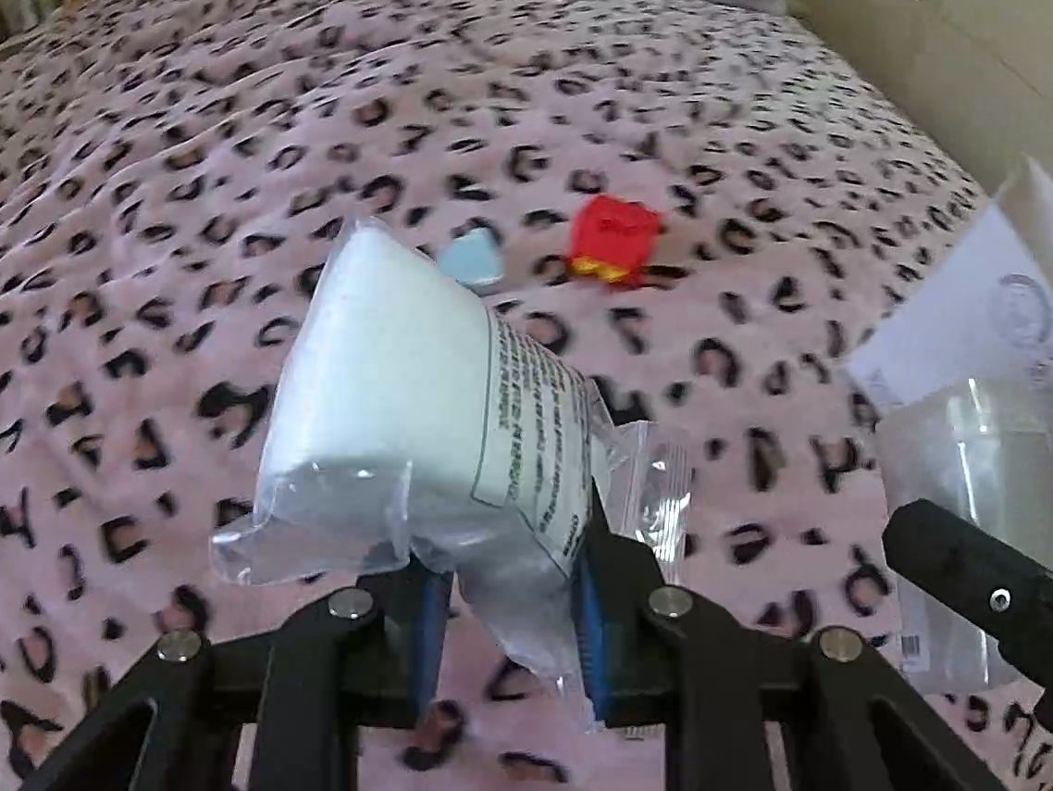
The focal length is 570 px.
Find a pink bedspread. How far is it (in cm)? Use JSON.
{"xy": [44, 368], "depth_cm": 28.3}
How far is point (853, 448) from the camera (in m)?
0.307
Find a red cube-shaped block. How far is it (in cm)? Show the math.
Pixel: (615, 234)
Endpoints: (571, 229), (652, 250)
Size in the image = sqrt((652 - 571)^2 + (250 - 229)^2) = 84 px
True size ≈ 5.3 cm
Distance from the camera = focal length * true size / size in the image = 570 * 5.3 / 84 = 36.0 cm
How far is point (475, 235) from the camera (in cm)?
36.1
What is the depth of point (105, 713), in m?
0.048
